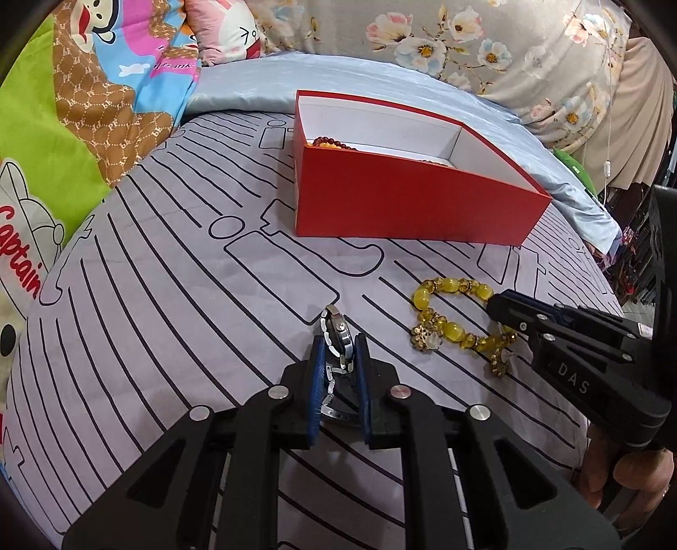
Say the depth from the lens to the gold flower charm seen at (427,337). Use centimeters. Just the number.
13.8
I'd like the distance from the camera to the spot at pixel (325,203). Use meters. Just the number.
0.155
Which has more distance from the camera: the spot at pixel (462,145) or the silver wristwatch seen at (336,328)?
spot at pixel (462,145)
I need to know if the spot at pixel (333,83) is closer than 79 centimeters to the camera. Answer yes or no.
Yes
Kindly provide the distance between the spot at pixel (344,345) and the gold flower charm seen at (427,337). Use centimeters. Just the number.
5.1
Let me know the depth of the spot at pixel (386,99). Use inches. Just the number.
15.6
